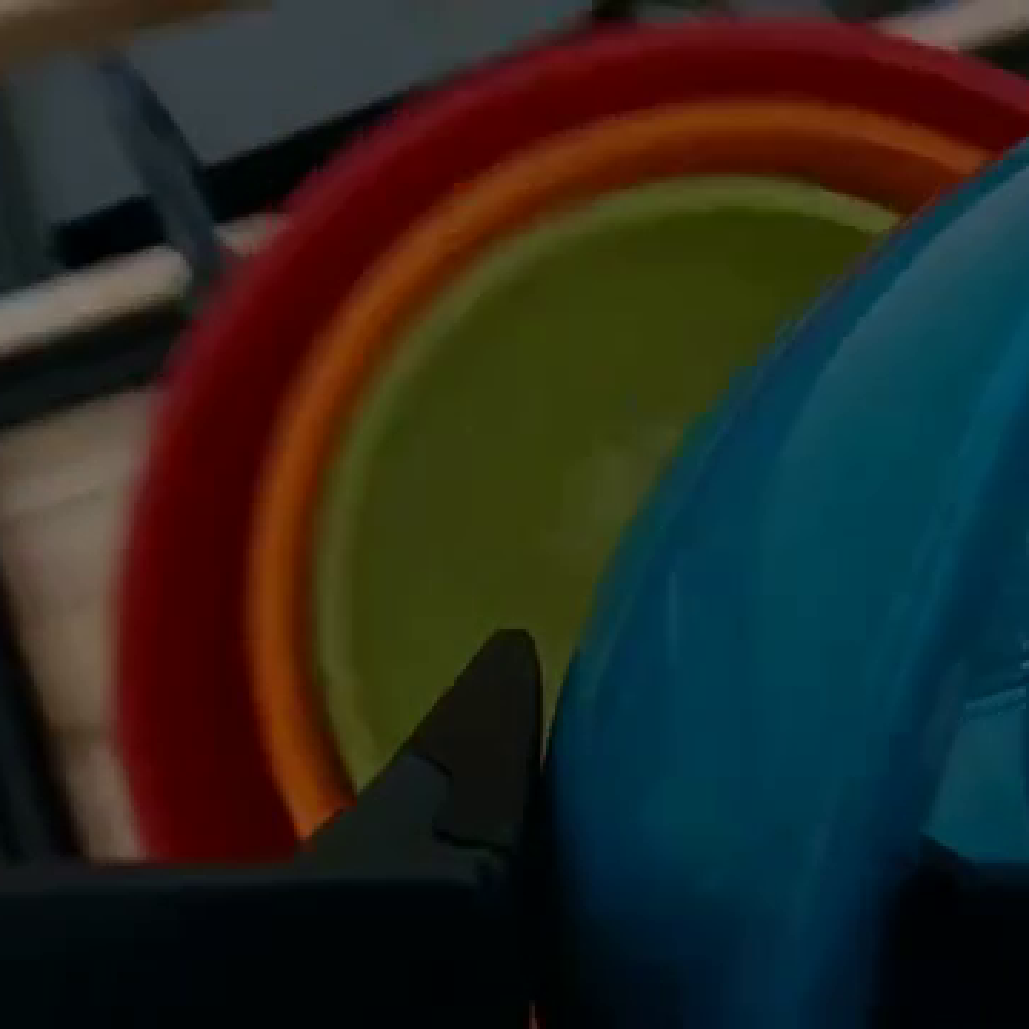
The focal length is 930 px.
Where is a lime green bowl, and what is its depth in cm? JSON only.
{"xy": [547, 381], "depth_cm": 22.6}
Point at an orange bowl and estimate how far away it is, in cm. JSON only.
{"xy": [864, 155], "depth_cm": 21.2}
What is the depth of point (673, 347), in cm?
23.0
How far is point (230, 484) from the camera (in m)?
0.198
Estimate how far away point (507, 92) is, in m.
0.197
